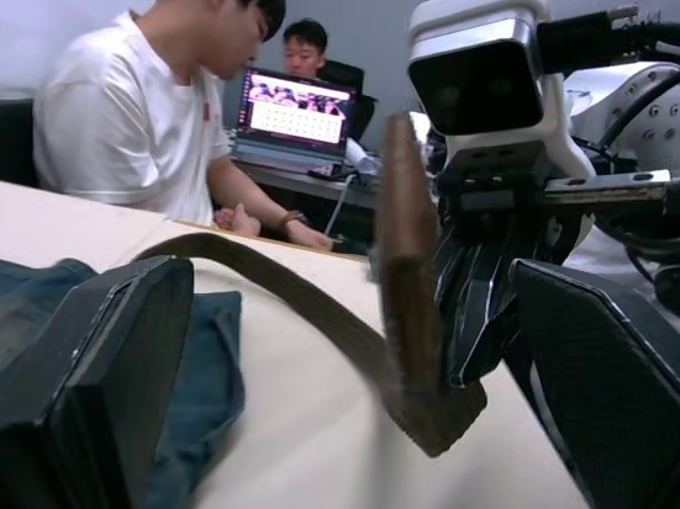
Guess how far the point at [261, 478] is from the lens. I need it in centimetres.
26.9

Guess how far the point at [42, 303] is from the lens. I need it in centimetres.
36.8

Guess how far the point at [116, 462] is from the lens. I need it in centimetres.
6.3

